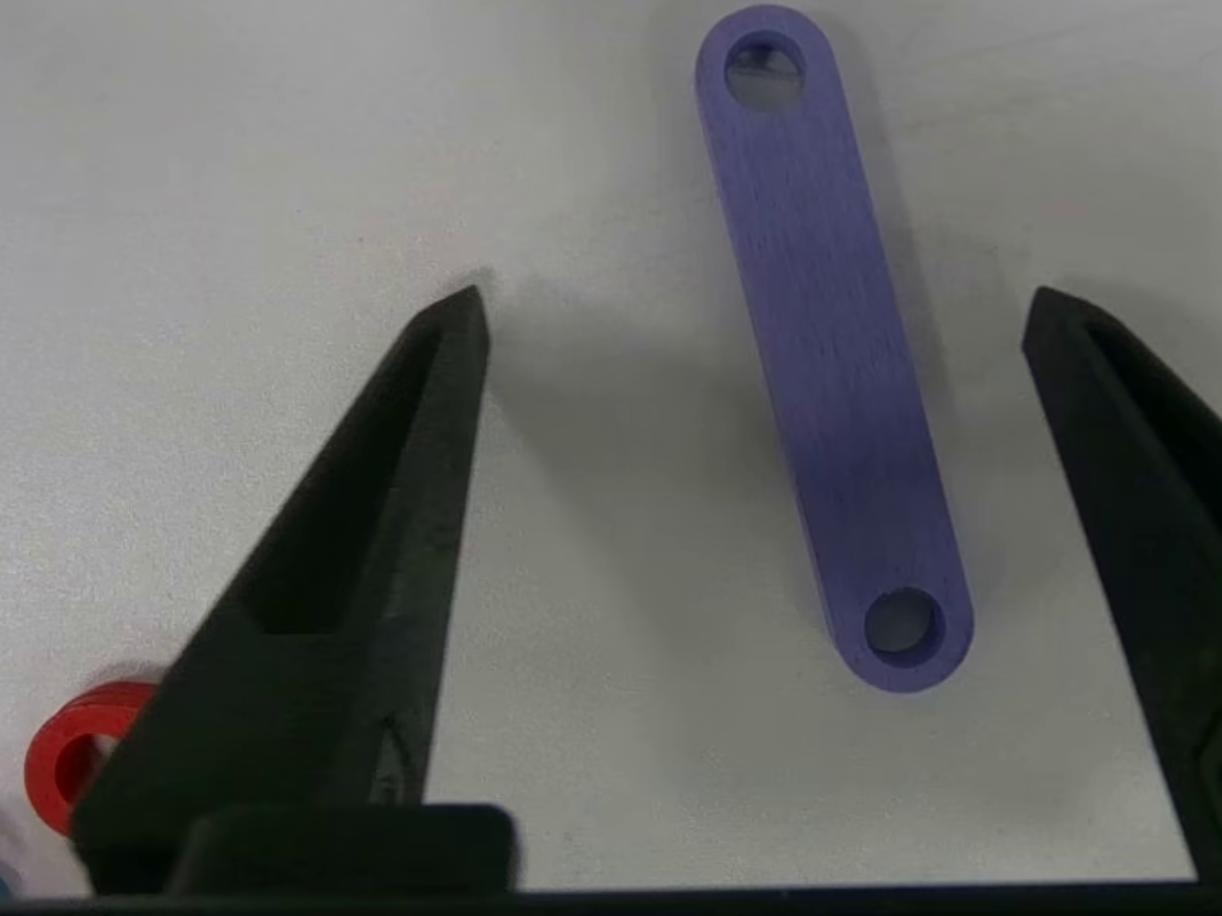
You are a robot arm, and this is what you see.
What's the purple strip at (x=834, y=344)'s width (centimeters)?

I'd estimate 1.9 cm.

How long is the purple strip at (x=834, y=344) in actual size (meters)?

Maybe 0.088 m.

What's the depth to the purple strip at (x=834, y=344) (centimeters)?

12.4 cm from the camera.

